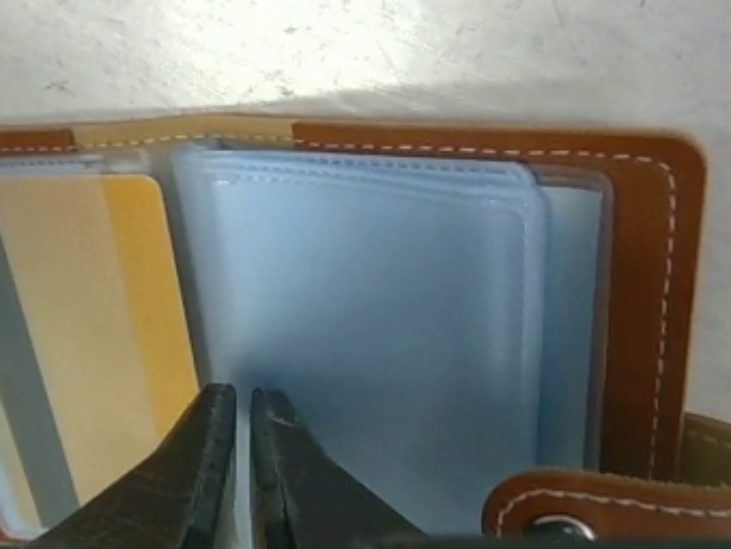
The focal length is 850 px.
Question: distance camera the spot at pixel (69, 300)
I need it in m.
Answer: Maybe 0.155 metres.

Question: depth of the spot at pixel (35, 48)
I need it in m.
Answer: 0.145 metres from the camera.

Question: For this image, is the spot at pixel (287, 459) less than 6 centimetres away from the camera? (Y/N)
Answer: N.

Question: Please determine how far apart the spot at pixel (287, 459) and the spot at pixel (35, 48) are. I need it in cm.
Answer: Approximately 8.9 centimetres.

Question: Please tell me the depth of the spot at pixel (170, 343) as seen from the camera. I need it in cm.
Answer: Somewhere near 15.0 centimetres.

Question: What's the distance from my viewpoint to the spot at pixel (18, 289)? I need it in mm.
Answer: Estimated at 159 millimetres.

